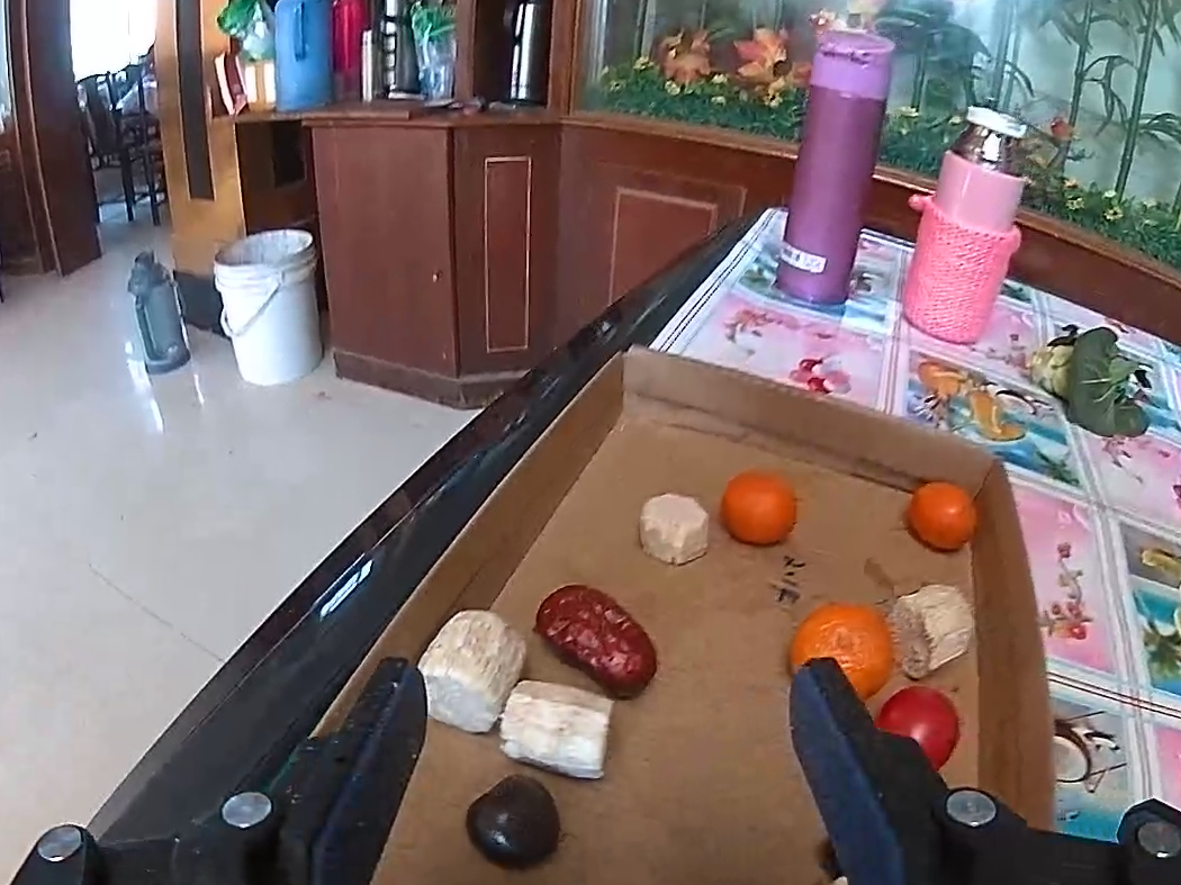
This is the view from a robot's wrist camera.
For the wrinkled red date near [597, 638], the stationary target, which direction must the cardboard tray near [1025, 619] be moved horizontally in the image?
left
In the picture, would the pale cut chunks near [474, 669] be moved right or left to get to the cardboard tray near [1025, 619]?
right
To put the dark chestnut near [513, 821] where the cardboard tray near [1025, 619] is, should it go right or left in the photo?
right
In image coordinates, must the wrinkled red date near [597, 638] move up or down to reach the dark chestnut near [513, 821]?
down
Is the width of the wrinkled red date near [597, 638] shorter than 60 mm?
yes
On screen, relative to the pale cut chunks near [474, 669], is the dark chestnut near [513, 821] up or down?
down
